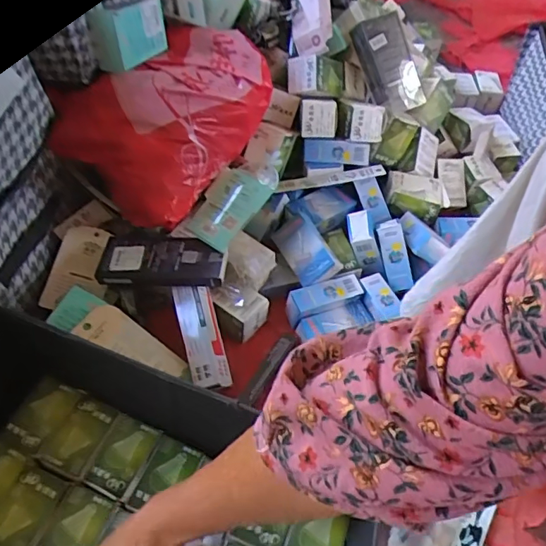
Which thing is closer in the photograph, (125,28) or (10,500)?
(10,500)

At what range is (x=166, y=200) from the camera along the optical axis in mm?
637

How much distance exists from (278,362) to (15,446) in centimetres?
31.0

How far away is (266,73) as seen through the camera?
694mm

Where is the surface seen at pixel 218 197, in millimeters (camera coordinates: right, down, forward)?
(-71, -98, 666)

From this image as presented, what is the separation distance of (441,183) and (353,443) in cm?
64.8

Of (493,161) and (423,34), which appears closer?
(493,161)

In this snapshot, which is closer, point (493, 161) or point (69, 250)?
point (69, 250)

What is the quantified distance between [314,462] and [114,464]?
0.340 m

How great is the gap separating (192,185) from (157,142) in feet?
0.225

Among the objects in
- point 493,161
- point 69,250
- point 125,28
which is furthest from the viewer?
point 493,161

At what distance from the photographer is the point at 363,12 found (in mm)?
804

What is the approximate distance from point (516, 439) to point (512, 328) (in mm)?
53

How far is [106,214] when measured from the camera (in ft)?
2.386

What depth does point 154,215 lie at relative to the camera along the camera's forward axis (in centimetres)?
65.1

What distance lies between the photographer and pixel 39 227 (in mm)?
672

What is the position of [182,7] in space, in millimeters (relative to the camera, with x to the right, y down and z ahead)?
(-125, -366, 704)

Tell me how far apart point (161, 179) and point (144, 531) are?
400mm

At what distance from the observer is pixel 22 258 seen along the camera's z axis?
0.652 metres

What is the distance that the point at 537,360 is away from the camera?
20.1 centimetres

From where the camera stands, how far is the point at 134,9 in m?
0.608

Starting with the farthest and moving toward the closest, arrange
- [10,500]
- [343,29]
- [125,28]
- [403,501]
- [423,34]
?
[423,34]
[343,29]
[125,28]
[10,500]
[403,501]

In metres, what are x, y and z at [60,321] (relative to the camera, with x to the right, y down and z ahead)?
(-0.260, 0.059, 0.625)
